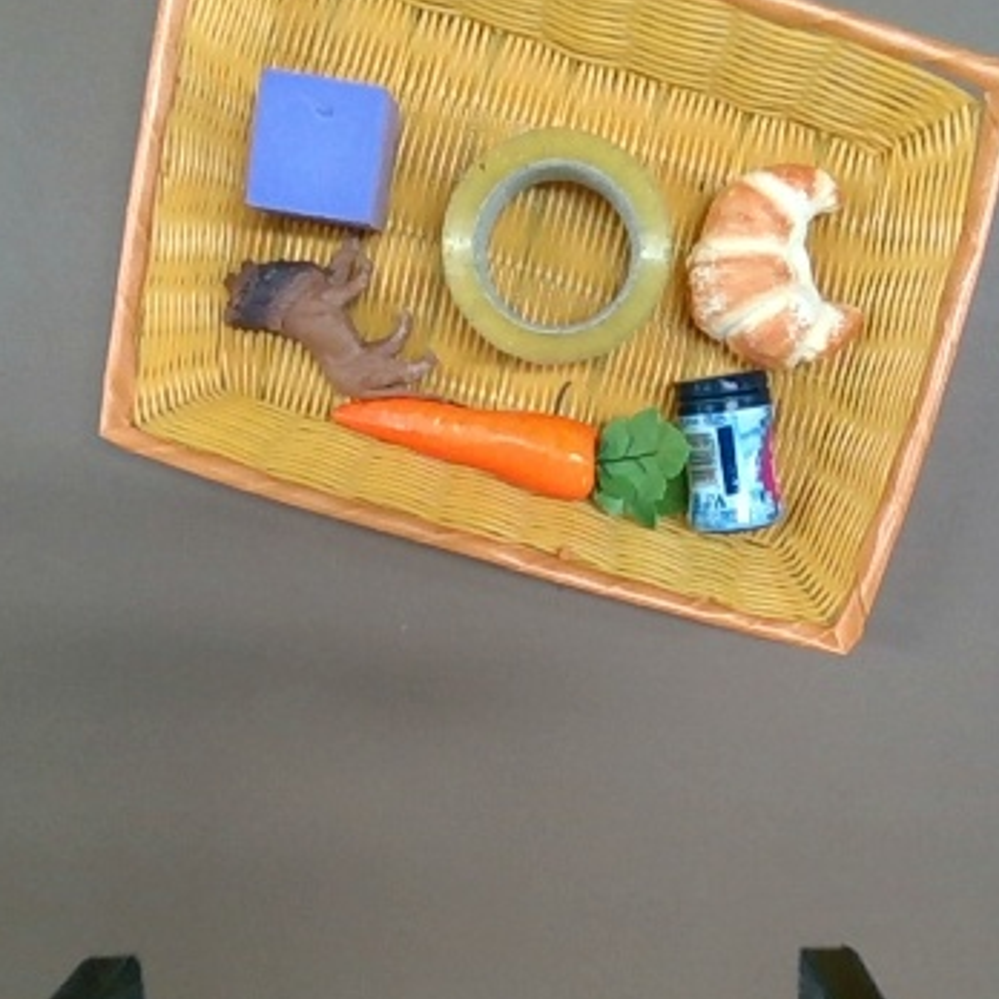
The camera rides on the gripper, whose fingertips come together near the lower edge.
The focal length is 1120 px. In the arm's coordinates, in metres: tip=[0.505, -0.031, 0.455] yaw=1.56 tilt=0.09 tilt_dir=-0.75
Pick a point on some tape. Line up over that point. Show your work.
Tape: pixel (546, 156)
Spot straight below the gripper: (568, 534)
Offset right in the picture ≈ -0.009 m
Offset up in the picture ≈ 0.185 m
Picture right, in the arm's axes = (cos(yaw), sin(yaw)) = (cos(1.56), sin(1.56)) = (0.011, 1.000)
Picture up, in the arm's axes = (-sin(yaw), cos(yaw)) = (-1.000, 0.011)
Move = offset right × picture right + offset up × picture up = -0.009 × (0.011, 1.000) + 0.185 × (-1.000, 0.011) = (-0.185, -0.007) m
Target = tip + move = (0.505, -0.031) + (-0.185, -0.007) = (0.320, -0.038) m
Length of the move = √((-0.185)² + (-0.007)²) = 0.185 m
Lined up before moving (within 0.02 m)? 0.185 ≥ 0.02, so no
